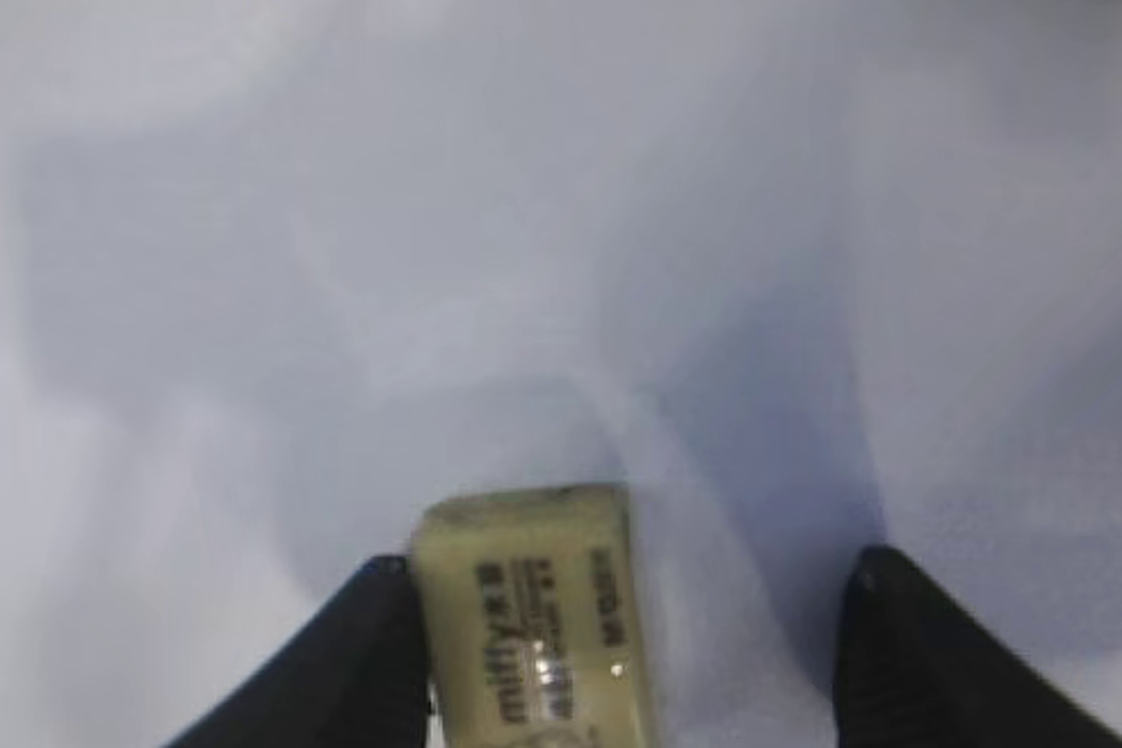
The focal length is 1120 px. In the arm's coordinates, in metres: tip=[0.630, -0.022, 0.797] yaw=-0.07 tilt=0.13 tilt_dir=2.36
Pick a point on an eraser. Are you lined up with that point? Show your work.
Eraser: pixel (525, 580)
Spot straight below the gripper: (623, 582)
Gap right in the picture: about -0.009 m
Gap up in the picture: about 0.004 m
Picture right, in the arm's axes = (cos(yaw), sin(yaw)) = (cos(-0.07), sin(-0.07)) = (0.998, -0.070)
Picture up, in the arm's axes = (-sin(yaw), cos(yaw)) = (0.070, 0.998)
Move = gap right * picture right + gap up * picture up = -0.009 * (0.998, -0.070) + 0.004 * (0.070, 0.998) = (-0.009, 0.005) m
New position = tip + move = (0.630, -0.022) + (-0.009, 0.005) = (0.621, -0.017) m
Length of the move = sqrt((-0.009)^2 + 0.005^2) = 0.010 m
Lined up (within 0.02 m)? 0.010 < 0.02, so yes
